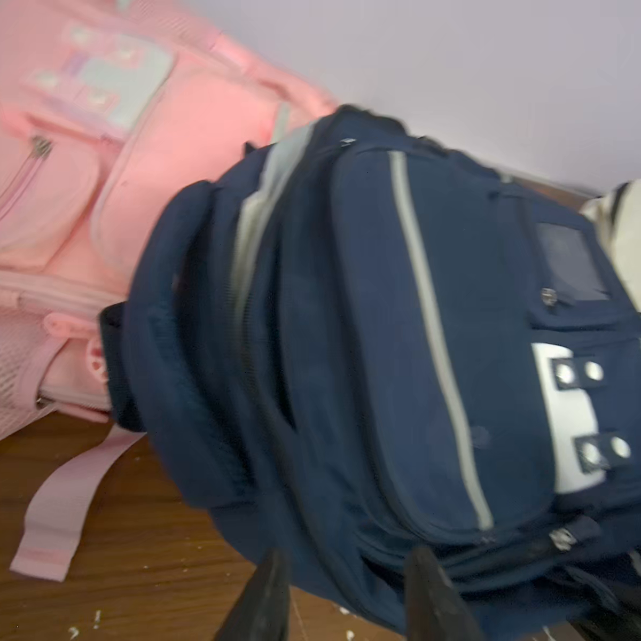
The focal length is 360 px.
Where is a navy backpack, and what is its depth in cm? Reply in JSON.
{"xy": [391, 372], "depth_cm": 16.2}
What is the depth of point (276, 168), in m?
0.196
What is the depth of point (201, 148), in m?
0.279
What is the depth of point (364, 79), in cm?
43.0
